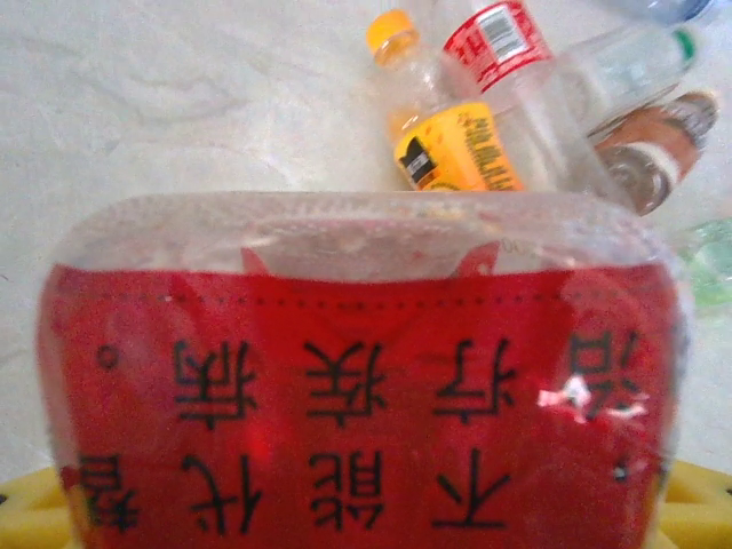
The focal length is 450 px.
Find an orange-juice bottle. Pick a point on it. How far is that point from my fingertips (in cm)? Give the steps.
Where the fingertips would meet: pixel (363, 445), depth ≈ 9.3 cm
Orange-juice bottle: pixel (448, 148), depth ≈ 24.8 cm
Forward = object depth - fingertip depth = 24.8 - 9.3 = 15.5 cm
Right of the fingertips ≈ 4.9 cm
Down from the fingertips ≈ -10.6 cm
Distance = √(forward² + right² + down²) = √(15.5² + 4.9² + (-10.6)²) = 19.4 cm
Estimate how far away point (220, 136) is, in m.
0.274
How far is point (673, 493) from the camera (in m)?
0.062
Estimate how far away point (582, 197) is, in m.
0.270
